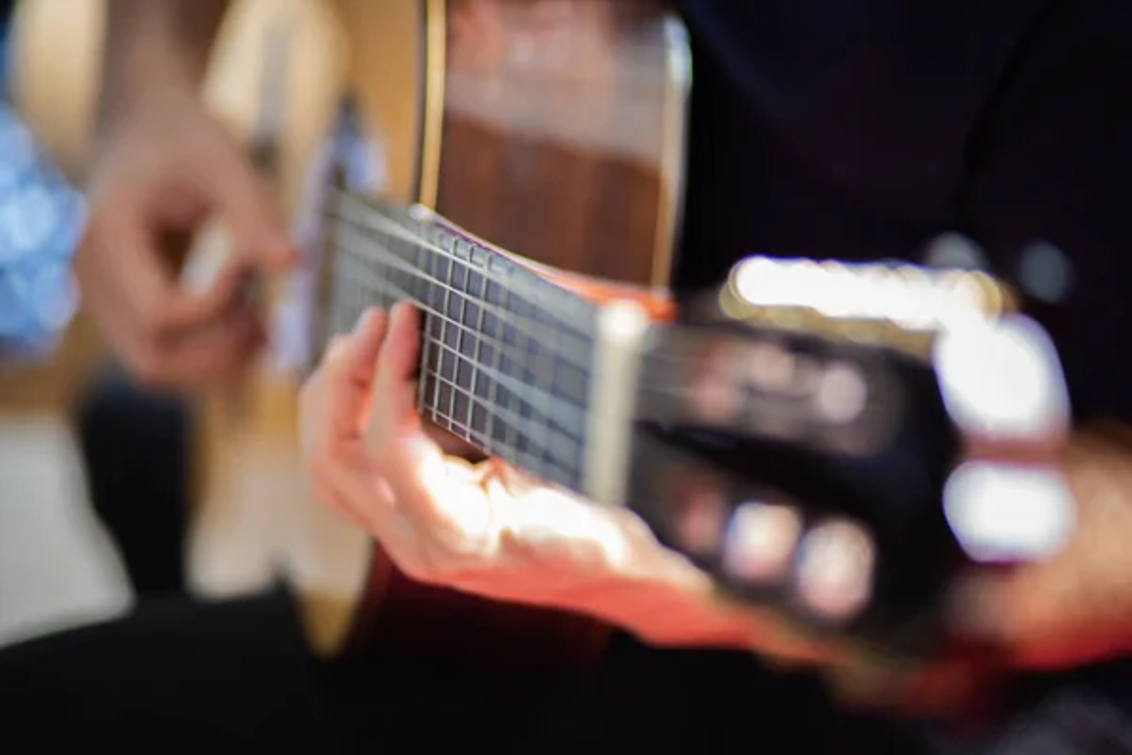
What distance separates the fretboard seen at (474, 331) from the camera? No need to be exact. 54 cm
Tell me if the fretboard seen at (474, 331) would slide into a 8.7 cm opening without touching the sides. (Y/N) Y
